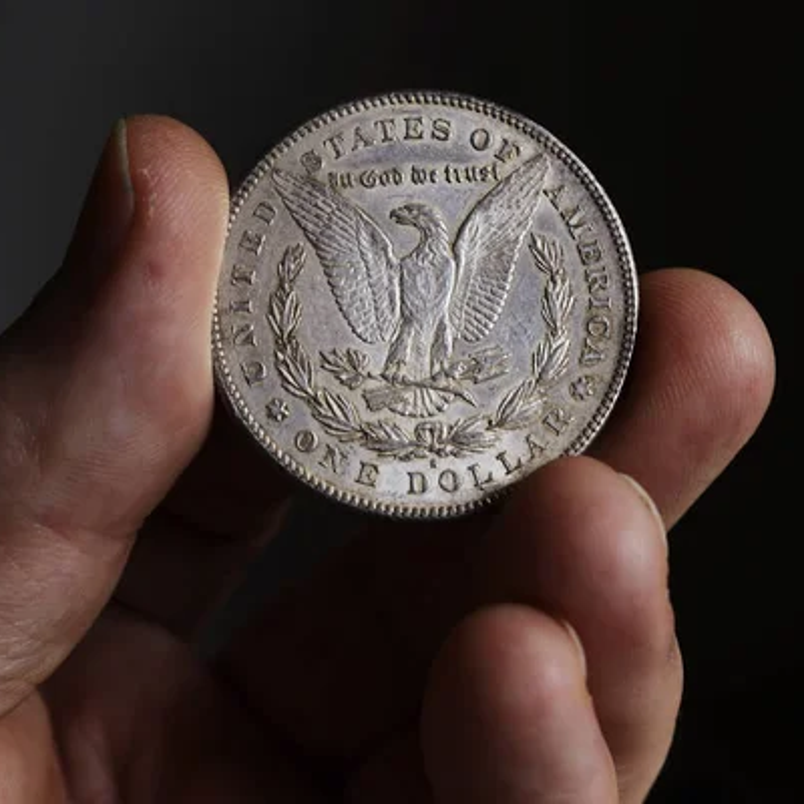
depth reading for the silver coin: 16.3 cm.
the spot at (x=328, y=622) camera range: 17.8 cm.
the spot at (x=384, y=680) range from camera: 17.2 cm.
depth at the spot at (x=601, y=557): 14.3 cm.
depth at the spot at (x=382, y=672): 17.3 cm.
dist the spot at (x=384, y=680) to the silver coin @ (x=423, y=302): 3.7 cm.
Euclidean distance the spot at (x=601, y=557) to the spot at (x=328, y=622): 4.2 cm.
